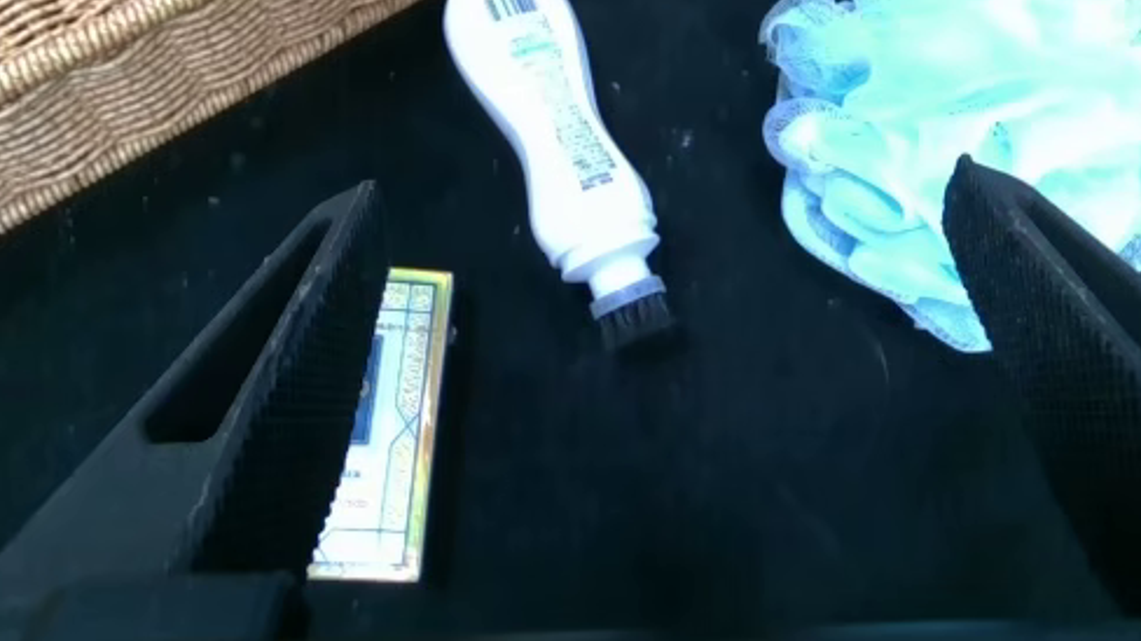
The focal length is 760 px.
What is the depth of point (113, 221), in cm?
26.1
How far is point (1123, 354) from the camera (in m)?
0.080
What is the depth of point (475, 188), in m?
0.286
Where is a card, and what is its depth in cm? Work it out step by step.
Pixel: (389, 424)
Endpoints: (365, 581), (403, 270)
Apparent size = √((403 - 365)² + (581 - 270)²) = 313 px
Real size ≈ 9.5 cm
Depth = focal length × real size / apparent size = 760 × 9.5 / 313 = 23.1 cm
